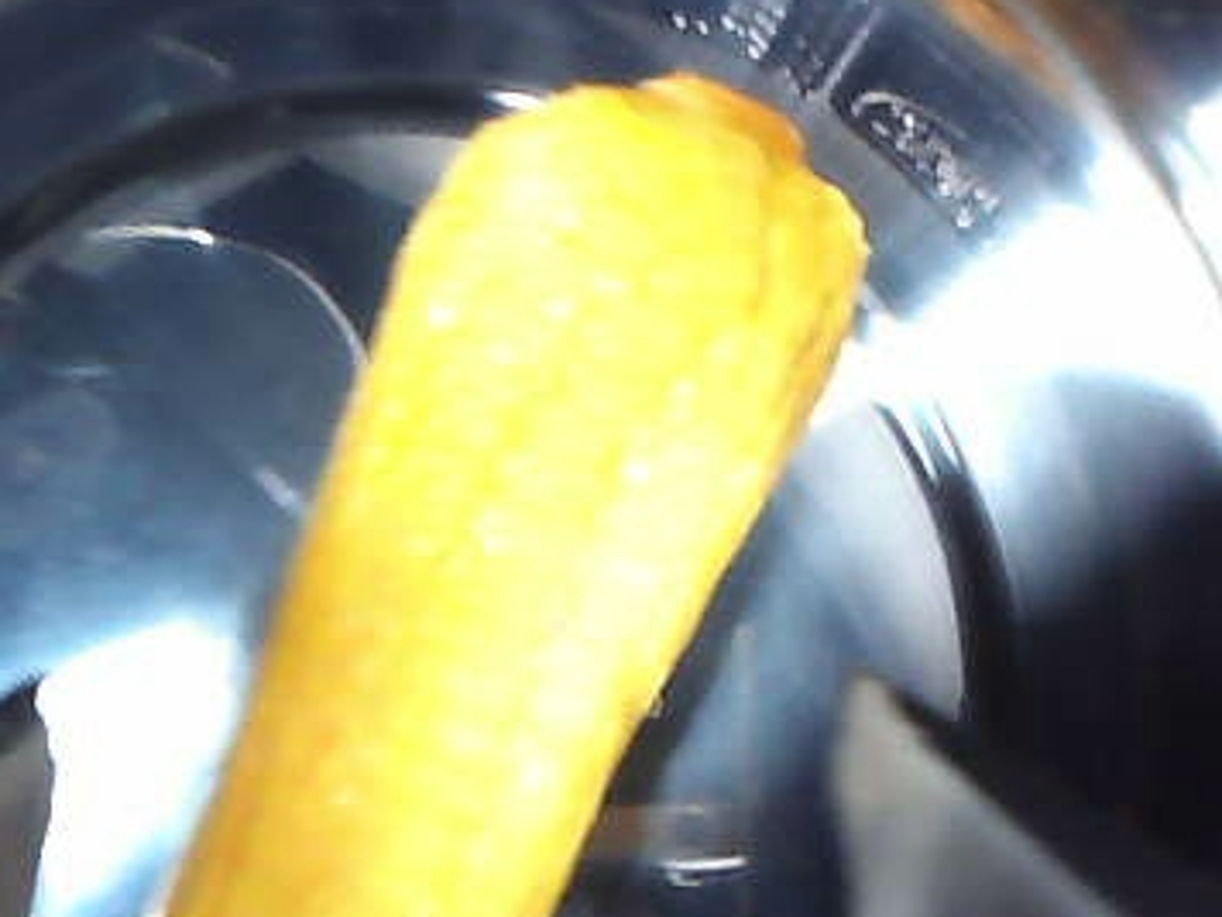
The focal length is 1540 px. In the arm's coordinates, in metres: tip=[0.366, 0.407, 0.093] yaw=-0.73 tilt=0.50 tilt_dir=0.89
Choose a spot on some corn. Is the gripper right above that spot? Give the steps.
Corn: pixel (482, 692)
Going straight down, the gripper lands at: (455, 713)
Error right in the image ≈ 0.002 m
Error up in the image ≈ 0.002 m
Image right, in the arm's axes = (cos(yaw), sin(yaw)) = (cos(-0.73), sin(-0.73)) = (0.745, -0.667)
Image up, in the arm's axes = (-sin(yaw), cos(yaw)) = (0.667, 0.745)
Move = error right × image right + error up × image up = 0.002 × (0.745, -0.667) + 0.002 × (0.667, 0.745) = (0.003, 0.000) m
Target = tip + move = (0.366, 0.407) + (0.003, 0.000) = (0.369, 0.407) m
Length of the move = √(0.003² + 0.000²) = 0.003 m
Lined up (within 0.02 m)? 0.003 < 0.02, so yes
